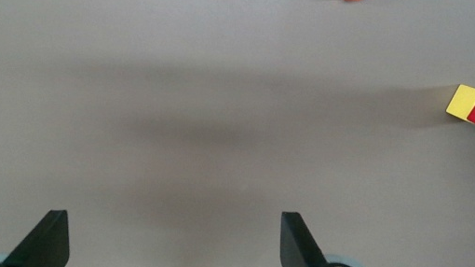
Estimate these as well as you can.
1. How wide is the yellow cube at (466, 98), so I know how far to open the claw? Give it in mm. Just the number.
36
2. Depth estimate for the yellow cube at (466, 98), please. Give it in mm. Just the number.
552
